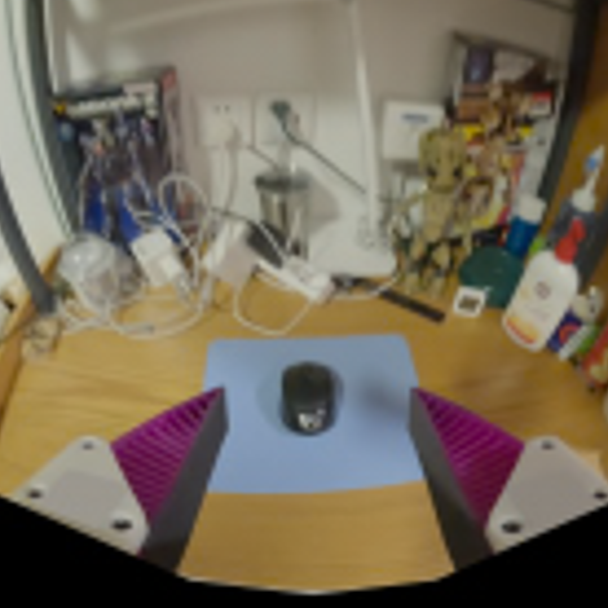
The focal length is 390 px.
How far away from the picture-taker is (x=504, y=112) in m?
0.46

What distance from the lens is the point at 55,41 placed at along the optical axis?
410 mm

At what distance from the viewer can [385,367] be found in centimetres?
48.6

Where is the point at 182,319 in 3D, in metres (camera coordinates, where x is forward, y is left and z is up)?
(0.539, 0.174, -0.026)

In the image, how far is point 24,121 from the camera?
48.0 centimetres

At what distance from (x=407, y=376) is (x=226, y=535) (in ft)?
0.95

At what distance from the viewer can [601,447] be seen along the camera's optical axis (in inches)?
14.46

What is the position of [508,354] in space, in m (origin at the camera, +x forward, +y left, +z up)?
(0.491, -0.288, -0.081)

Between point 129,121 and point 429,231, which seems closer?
point 129,121

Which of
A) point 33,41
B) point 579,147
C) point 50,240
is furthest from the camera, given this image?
point 50,240

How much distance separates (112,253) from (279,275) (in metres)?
0.26

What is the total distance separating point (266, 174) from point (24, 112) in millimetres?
457

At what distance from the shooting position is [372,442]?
41.5cm

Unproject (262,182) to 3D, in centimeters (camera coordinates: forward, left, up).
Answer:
(55.4, 6.3, 17.9)

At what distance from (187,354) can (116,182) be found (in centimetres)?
28.6

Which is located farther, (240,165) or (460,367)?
(240,165)

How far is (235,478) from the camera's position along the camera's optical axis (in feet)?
1.26

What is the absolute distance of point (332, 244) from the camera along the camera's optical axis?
24.86 inches

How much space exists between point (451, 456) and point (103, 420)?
0.44m

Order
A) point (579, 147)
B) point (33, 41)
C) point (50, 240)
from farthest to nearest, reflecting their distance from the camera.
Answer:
point (50, 240)
point (579, 147)
point (33, 41)

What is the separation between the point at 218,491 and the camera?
0.37 metres

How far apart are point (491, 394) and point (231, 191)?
515 millimetres

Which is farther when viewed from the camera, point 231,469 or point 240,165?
point 240,165
